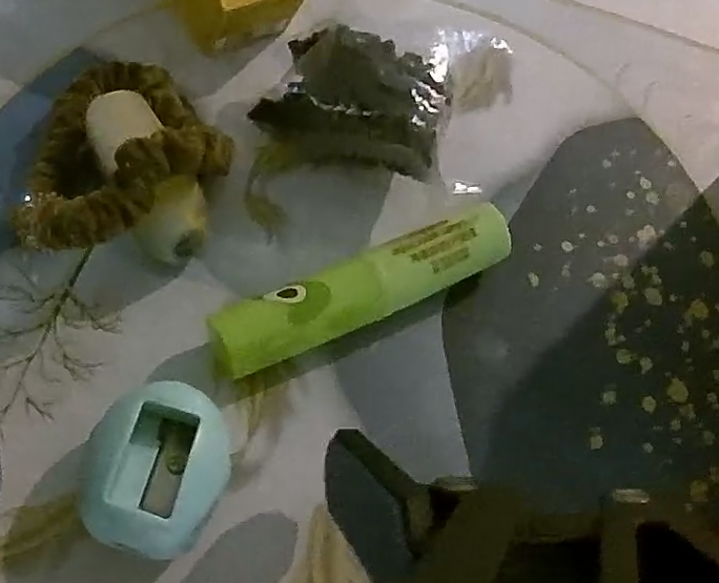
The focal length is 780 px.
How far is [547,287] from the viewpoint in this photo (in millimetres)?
209

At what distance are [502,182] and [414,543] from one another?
0.148 metres

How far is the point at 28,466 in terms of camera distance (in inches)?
6.36

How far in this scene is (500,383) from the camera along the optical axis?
19.2 centimetres

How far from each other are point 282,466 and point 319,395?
20mm

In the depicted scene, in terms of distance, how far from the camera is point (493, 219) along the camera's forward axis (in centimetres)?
19.6

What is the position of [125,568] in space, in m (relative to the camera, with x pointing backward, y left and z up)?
(-0.155, 0.047, -0.060)

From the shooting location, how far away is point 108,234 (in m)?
0.170

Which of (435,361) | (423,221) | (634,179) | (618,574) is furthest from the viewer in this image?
(634,179)

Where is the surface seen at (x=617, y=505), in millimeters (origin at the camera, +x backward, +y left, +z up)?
(-89, -32, -25)

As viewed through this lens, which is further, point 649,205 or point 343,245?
point 649,205

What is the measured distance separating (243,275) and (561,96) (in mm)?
125

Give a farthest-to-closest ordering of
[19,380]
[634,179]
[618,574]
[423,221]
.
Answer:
[634,179]
[423,221]
[19,380]
[618,574]

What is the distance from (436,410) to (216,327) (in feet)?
0.184

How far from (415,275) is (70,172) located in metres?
0.091

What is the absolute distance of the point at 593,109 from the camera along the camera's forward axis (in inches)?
9.75

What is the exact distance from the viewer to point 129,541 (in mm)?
143

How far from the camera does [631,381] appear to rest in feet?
0.653

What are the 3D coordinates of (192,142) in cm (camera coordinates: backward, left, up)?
(-17.9, 3.9, 3.5)

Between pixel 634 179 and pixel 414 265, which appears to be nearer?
pixel 414 265

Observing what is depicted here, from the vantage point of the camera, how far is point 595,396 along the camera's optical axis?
0.195 m

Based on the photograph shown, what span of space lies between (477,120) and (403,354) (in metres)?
0.084
